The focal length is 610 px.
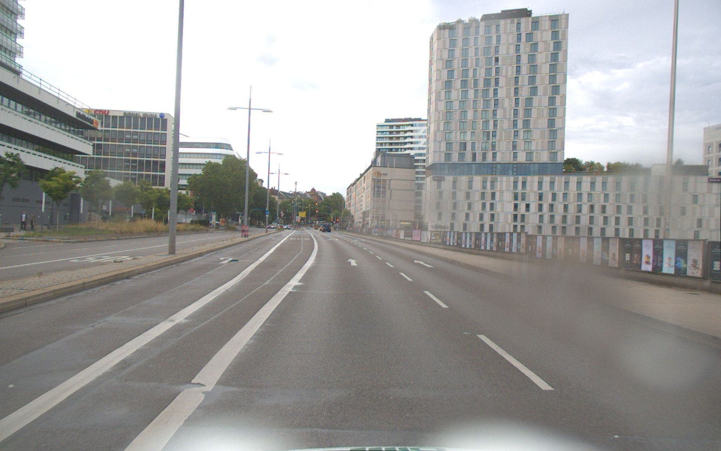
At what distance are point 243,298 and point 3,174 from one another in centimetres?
6538

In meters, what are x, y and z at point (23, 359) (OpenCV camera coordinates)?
(-4.02, 1.53, 7.11)

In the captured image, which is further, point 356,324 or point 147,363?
point 356,324

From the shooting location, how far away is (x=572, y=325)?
10.3 meters

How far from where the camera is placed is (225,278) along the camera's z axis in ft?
60.4

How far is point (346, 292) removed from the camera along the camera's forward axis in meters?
14.8

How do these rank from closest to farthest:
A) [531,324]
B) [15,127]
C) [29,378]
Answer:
1. [29,378]
2. [531,324]
3. [15,127]

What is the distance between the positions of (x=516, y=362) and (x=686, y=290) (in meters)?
10.1

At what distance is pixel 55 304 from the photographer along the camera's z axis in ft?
40.0

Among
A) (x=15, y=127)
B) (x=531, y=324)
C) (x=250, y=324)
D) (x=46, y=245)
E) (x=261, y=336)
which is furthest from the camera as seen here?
(x=15, y=127)

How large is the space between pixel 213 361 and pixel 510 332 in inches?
185

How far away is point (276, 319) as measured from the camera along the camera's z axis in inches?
401

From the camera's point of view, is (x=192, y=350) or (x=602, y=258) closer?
(x=192, y=350)

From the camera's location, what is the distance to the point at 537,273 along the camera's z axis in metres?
20.6

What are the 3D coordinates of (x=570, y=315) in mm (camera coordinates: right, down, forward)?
(3854, 1693, 11459)

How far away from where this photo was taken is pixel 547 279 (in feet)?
59.4

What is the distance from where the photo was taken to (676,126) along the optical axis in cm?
1698

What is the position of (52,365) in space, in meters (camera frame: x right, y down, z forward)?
(-3.52, 1.54, 6.80)

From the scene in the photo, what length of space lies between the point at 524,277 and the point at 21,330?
14.2 meters

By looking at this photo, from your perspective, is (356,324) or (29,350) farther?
(356,324)

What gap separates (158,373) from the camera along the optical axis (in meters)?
6.46

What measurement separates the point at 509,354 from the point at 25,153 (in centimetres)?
8604

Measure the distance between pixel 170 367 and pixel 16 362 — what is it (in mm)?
1824
